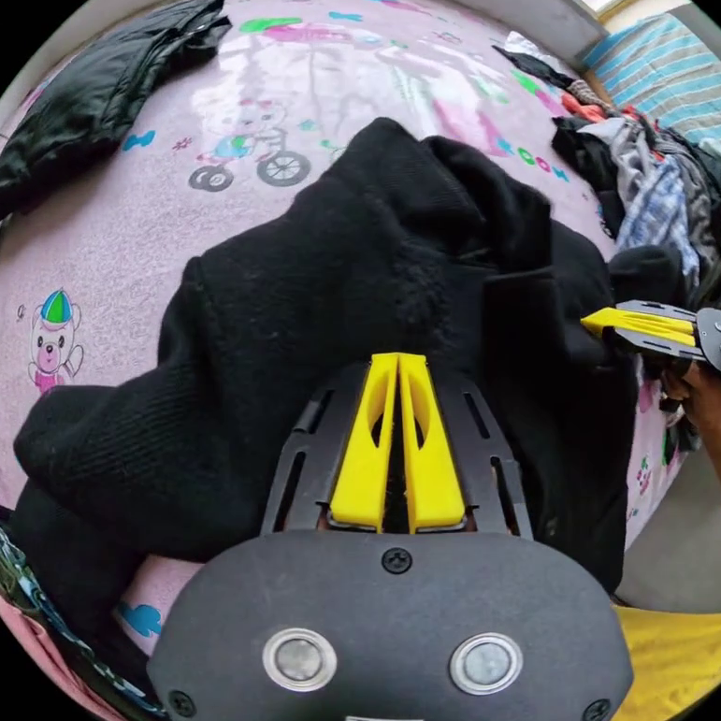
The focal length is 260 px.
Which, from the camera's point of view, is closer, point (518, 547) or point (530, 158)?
point (518, 547)

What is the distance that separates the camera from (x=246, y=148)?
8.95 inches

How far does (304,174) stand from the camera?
239 millimetres

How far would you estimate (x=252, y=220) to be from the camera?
0.226 metres

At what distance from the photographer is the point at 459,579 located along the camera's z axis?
4.0 cm

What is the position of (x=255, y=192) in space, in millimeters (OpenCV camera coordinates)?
(-111, -171, 228)

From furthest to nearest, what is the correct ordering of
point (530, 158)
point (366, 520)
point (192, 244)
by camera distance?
1. point (530, 158)
2. point (192, 244)
3. point (366, 520)

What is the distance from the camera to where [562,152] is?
344mm

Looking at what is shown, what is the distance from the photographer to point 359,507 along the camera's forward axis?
0.062 metres

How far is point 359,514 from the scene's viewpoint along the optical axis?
6.1cm

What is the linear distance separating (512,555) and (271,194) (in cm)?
31.0

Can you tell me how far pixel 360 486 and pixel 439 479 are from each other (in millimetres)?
22

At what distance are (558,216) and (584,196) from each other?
0.534 ft

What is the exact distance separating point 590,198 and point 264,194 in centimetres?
63.3

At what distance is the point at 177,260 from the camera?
20.9 cm

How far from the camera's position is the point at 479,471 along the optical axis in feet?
0.219

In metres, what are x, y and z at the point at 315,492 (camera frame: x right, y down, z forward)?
(-0.013, 0.036, 0.066)

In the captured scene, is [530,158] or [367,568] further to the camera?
[530,158]

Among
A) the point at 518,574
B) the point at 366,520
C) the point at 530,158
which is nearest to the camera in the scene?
the point at 518,574

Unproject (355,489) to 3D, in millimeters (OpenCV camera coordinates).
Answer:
(-2, 35, 67)

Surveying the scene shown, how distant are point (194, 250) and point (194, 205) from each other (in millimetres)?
54

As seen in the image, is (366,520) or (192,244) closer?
(366,520)

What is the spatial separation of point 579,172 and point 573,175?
4.1 cm
